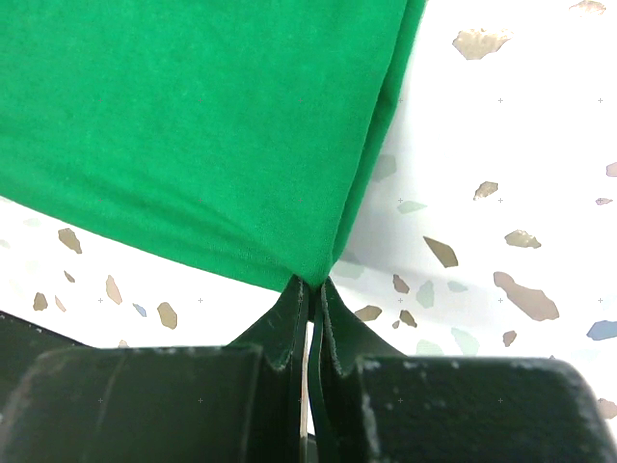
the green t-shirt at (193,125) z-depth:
162 millimeters
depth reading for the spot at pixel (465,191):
151 millimeters
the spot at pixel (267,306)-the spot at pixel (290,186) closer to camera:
the spot at pixel (290,186)
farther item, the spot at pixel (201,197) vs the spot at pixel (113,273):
the spot at pixel (113,273)
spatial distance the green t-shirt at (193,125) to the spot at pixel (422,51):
97 millimeters
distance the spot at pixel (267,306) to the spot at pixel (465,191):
114 millimeters
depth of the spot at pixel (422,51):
139 millimeters
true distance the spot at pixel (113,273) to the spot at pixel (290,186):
147 millimeters
